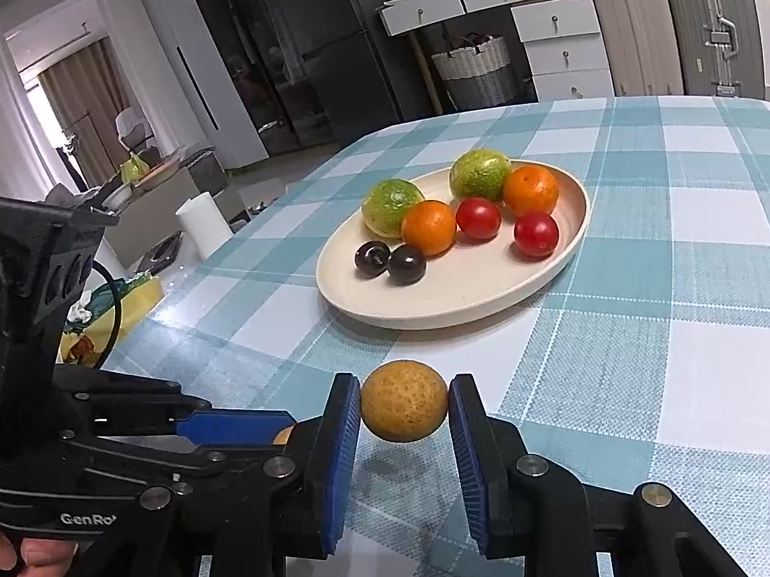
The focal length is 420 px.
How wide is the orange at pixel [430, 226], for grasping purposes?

3.8 centimeters

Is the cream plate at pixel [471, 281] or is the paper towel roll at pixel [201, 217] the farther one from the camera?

the paper towel roll

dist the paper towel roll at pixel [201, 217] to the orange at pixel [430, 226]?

53.1 centimeters

